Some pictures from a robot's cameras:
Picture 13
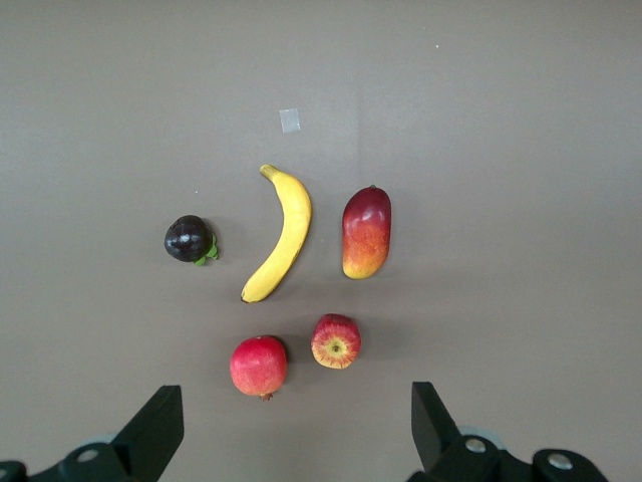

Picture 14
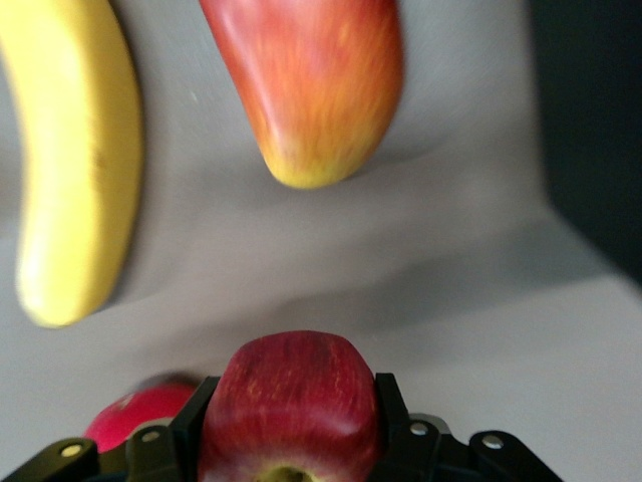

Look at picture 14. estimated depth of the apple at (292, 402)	12 cm.
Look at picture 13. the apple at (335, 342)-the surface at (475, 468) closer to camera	The surface at (475, 468).
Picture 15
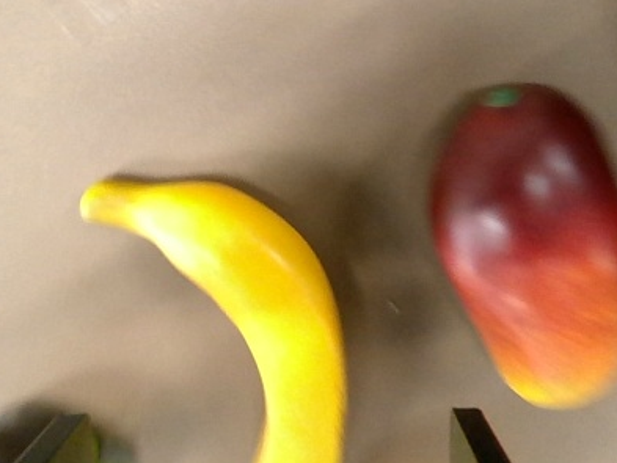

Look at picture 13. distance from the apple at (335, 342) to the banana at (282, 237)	15 cm.
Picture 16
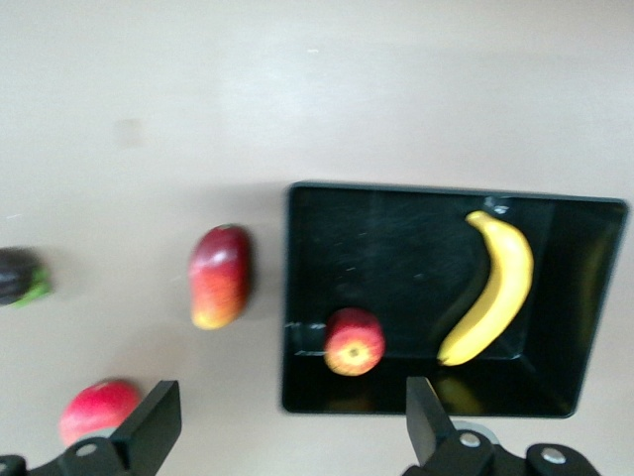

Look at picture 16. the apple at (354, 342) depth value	42 cm.
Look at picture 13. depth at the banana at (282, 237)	51 cm.
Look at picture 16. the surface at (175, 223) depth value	44 cm.
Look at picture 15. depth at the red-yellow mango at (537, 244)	18 cm.
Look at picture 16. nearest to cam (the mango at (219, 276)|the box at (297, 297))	The mango.
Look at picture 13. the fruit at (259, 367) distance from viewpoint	51 cm.
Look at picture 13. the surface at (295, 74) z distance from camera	52 cm.
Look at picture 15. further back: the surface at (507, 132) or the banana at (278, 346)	The banana at (278, 346).
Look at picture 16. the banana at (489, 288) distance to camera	47 cm.
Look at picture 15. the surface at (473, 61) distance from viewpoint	21 cm.
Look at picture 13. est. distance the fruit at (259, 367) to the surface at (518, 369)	37 cm.
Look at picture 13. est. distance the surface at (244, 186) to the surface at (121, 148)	18 cm.
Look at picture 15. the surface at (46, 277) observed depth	25 cm.
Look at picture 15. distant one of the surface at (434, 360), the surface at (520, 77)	The surface at (434, 360).
